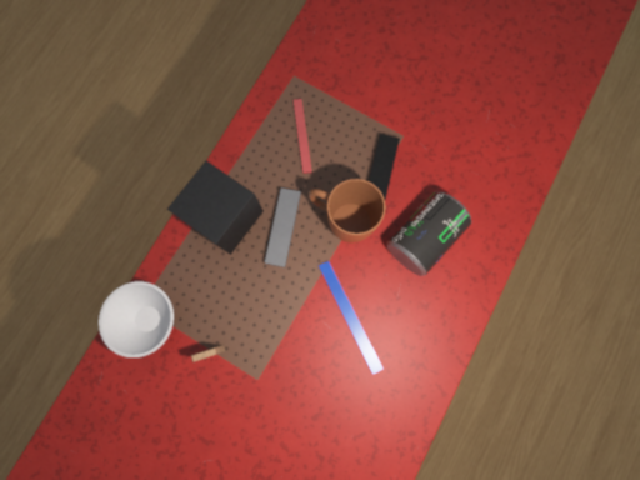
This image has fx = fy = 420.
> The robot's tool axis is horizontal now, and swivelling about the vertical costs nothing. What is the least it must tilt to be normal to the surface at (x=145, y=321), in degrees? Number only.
90
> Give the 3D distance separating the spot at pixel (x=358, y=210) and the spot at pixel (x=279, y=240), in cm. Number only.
13.3
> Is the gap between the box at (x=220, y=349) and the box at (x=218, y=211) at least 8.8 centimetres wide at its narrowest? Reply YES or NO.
YES
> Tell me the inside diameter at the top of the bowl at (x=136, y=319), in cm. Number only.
9.8
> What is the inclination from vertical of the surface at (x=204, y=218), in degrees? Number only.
90
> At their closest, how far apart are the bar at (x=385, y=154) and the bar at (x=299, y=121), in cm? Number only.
9.2
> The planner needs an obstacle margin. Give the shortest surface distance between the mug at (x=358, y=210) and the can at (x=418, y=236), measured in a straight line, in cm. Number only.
2.6
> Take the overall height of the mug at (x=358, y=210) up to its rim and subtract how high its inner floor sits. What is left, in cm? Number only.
9.7
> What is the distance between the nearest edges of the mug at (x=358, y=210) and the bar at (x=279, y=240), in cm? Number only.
2.9
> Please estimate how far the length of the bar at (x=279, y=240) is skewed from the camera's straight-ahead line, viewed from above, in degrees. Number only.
11
